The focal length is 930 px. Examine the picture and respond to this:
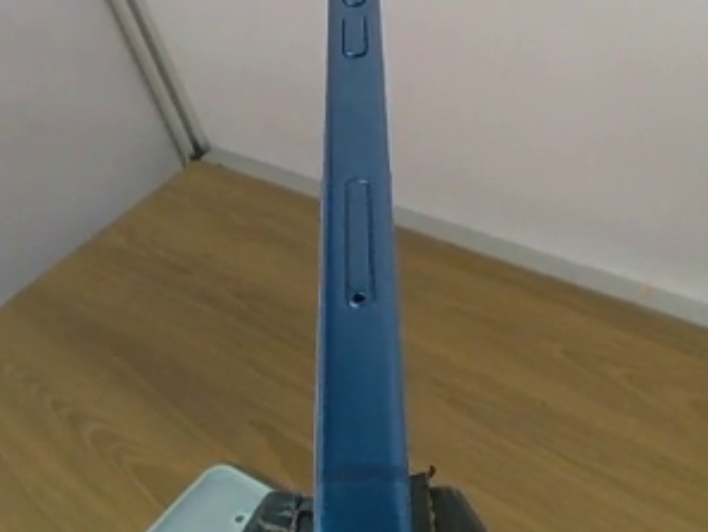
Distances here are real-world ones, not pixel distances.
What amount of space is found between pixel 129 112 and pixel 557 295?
52.6cm

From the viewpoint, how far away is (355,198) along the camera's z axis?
0.10 metres

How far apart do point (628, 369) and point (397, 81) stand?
0.913ft

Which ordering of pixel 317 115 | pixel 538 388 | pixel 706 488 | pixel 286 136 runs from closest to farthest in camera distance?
pixel 706 488 < pixel 538 388 < pixel 317 115 < pixel 286 136

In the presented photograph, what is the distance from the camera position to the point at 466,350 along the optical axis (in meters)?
0.66

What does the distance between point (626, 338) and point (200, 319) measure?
0.34 meters

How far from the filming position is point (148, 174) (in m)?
1.02

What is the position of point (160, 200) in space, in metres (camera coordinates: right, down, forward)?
(-0.196, -0.067, 0.943)

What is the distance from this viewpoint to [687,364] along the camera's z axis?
592 mm

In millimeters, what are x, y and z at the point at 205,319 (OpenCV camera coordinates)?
(-122, 43, 770)

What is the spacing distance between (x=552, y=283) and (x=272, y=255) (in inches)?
9.95

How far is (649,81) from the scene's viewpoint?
549 mm

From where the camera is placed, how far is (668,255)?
2.076 ft

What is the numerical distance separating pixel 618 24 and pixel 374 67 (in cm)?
46.2

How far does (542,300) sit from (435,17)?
215mm

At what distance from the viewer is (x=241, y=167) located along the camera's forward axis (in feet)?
3.13

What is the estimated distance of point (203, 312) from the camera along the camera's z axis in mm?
780

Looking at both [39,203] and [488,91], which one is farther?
[39,203]

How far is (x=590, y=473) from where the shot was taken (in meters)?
0.55

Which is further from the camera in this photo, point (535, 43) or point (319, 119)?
point (319, 119)

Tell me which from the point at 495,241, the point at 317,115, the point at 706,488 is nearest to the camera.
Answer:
the point at 706,488

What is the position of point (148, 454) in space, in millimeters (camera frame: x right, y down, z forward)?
(-146, 134, 670)
